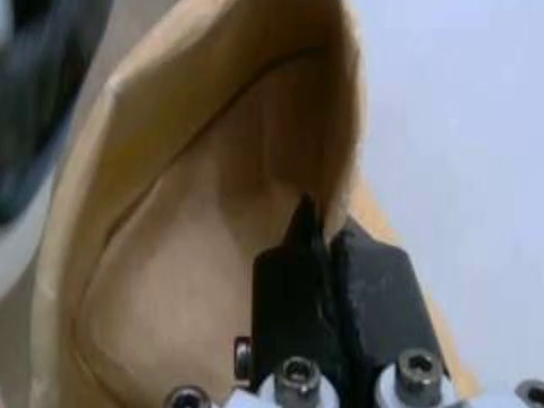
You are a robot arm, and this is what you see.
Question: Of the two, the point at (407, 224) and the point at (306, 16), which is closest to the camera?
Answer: The point at (306, 16)

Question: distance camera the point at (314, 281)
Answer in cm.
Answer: 11.7 cm

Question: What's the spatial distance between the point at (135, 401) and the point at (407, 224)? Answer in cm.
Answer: 61.4 cm

